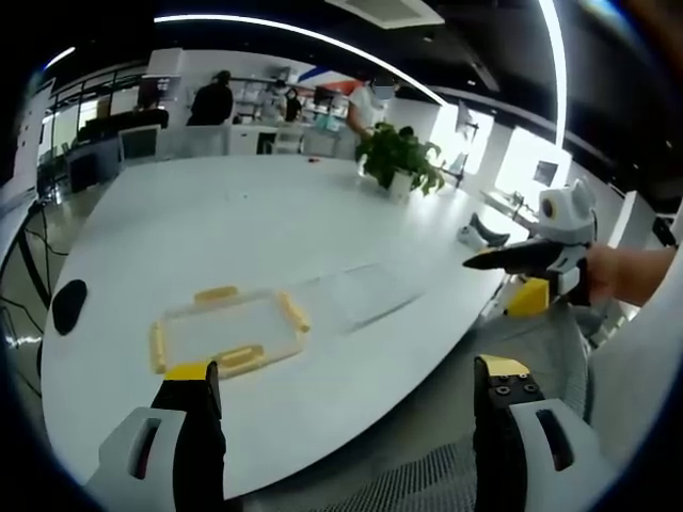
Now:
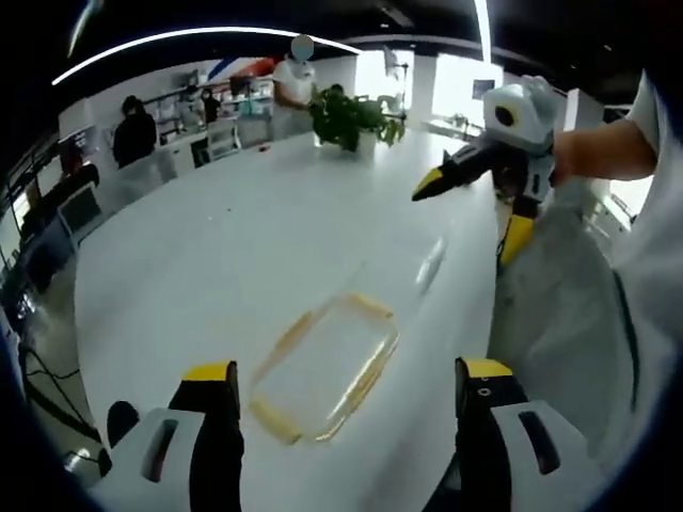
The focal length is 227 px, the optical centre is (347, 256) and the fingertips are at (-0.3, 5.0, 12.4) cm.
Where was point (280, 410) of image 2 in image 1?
[167, 344]
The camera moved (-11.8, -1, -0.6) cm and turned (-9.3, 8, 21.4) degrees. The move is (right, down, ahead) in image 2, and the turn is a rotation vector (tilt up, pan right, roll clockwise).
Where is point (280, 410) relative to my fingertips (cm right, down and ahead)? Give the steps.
Match in image 1: (167, 344)
Lens distortion: too large to triangulate
Estimated depth ≈ 18.8 cm
Right of the camera ≈ -6.9 cm
Down from the camera ≈ 15.9 cm
Offset = (right, down, depth) − fingertips = (-6.9, 15.9, 18.8) − (-0.3, 5.0, 12.4) = (-6.6, 10.9, 6.4) cm
Between the fingers? no
